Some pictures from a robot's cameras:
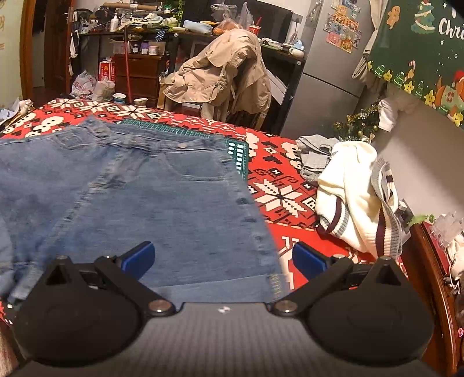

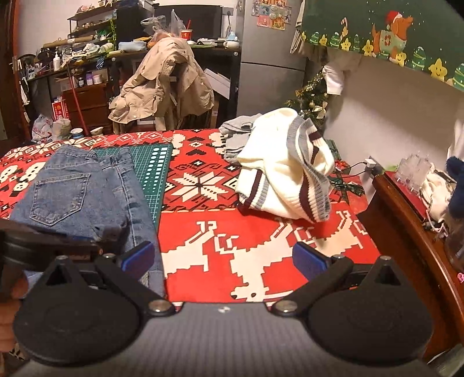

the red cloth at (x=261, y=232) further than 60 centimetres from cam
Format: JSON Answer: {"answer": false}
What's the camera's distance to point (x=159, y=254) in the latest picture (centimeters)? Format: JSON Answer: {"answer_cm": 24.0}
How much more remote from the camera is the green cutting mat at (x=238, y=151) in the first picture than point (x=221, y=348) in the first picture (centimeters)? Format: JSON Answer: {"answer_cm": 39.3}
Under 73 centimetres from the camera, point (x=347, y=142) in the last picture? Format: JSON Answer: {"answer": false}
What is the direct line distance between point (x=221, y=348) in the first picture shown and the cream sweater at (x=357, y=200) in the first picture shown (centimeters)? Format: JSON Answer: {"answer_cm": 32.9}
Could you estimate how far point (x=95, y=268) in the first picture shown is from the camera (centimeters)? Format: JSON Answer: {"answer_cm": 7.3}
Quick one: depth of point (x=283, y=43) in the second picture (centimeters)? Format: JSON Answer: {"answer_cm": 122.0}
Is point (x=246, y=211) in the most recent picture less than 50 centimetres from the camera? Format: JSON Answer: {"answer": true}
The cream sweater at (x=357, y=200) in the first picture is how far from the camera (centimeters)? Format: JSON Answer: {"answer_cm": 29.1}
